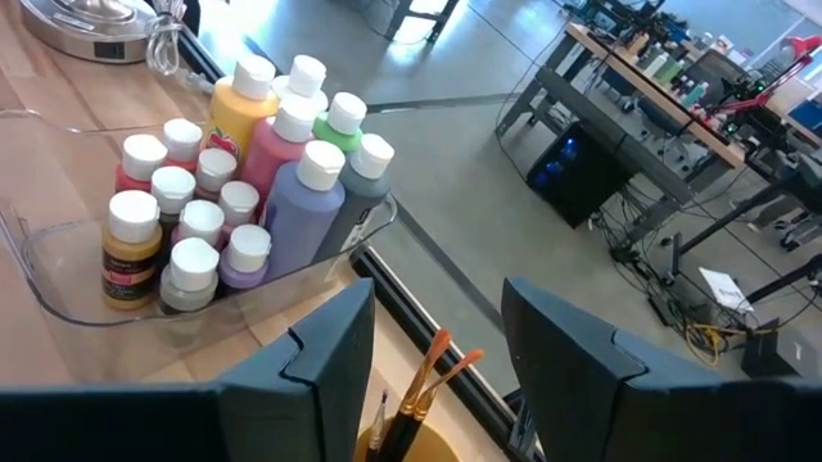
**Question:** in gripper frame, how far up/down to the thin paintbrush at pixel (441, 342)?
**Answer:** down by 8.6 centimetres

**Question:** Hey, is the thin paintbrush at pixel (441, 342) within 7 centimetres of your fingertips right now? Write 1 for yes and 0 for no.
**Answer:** 0

